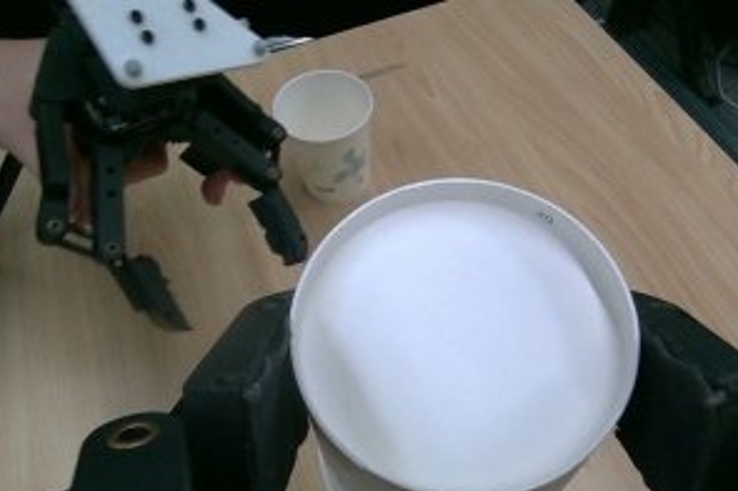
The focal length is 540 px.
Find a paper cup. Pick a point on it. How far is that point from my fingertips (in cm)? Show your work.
Where the fingertips would meet: at (454, 342), depth ≈ 11.2 cm
Paper cup: at (466, 319), depth ≈ 8.9 cm
Forward = object depth - fingertip depth = 8.9 - 11.2 = -2.3 cm
Right of the fingertips ≈ 0.0 cm
Down from the fingertips ≈ -0.5 cm
Straight-line distance = √(forward² + right² + down²) = √((-2.3)² + 0.0² + (-0.5)²) = 2.4 cm
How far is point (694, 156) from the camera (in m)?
0.46
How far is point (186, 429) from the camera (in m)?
0.07
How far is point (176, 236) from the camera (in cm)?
43.2
